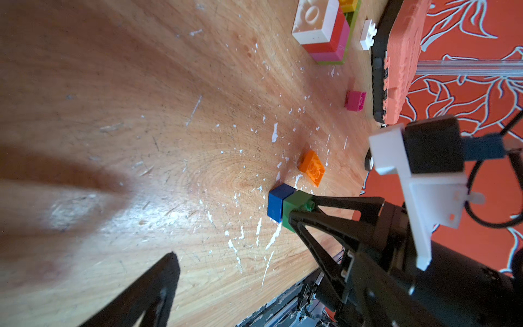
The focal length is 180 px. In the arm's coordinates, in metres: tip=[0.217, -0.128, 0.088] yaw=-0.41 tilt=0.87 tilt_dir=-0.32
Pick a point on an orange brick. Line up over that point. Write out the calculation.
Orange brick: pixel (311, 166)
Spot straight below the gripper: (191, 204)
Offset right in the image ≈ 0.168 m
Offset up in the image ≈ -0.027 m (measured parallel to the ground, though from here the point appears above the landing spot)
Image right, in the arm's axes = (cos(yaw), sin(yaw)) = (cos(-0.41), sin(-0.41)) = (0.917, -0.399)
Image up, in the arm's axes = (-sin(yaw), cos(yaw)) = (0.399, 0.917)
Move = offset right × image right + offset up × image up = 0.168 × (0.917, -0.399) + (-0.027) × (0.399, 0.917) = (0.143, -0.092) m
New position = tip + move = (0.217, -0.128) + (0.143, -0.092) = (0.360, -0.220) m
Length of the move = √(0.143² + (-0.092)²) = 0.170 m
Lined up before the move (within 0.02 m)? 0.170 ≥ 0.02, so no
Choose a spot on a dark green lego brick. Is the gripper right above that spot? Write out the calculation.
Dark green lego brick: pixel (298, 201)
Spot straight below the gripper: (191, 204)
Offset right in the image ≈ 0.104 m
Offset up in the image ≈ -0.040 m
Image right, in the arm's axes = (cos(yaw), sin(yaw)) = (cos(-0.41), sin(-0.41)) = (0.917, -0.399)
Image up, in the arm's axes = (-sin(yaw), cos(yaw)) = (0.399, 0.917)
Move = offset right × image right + offset up × image up = 0.104 × (0.917, -0.399) + (-0.040) × (0.399, 0.917) = (0.079, -0.078) m
New position = tip + move = (0.217, -0.128) + (0.079, -0.078) = (0.296, -0.206) m
Length of the move = √(0.079² + (-0.078)²) = 0.111 m
Lined up (within 0.02 m)? 0.111 ≥ 0.02, so no
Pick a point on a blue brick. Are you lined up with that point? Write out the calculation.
Blue brick: pixel (284, 190)
Spot straight below the gripper: (191, 204)
Offset right in the image ≈ 0.108 m
Offset up in the image ≈ -0.036 m (measured parallel to the ground, though from here the point appears above the landing spot)
Image right, in the arm's axes = (cos(yaw), sin(yaw)) = (cos(-0.41), sin(-0.41)) = (0.917, -0.399)
Image up, in the arm's axes = (-sin(yaw), cos(yaw)) = (0.399, 0.917)
Move = offset right × image right + offset up × image up = 0.108 × (0.917, -0.399) + (-0.036) × (0.399, 0.917) = (0.085, -0.076) m
New position = tip + move = (0.217, -0.128) + (0.085, -0.076) = (0.302, -0.204) m
Length of the move = √(0.085² + (-0.076)²) = 0.114 m
Lined up (within 0.02 m)? 0.114 ≥ 0.02, so no
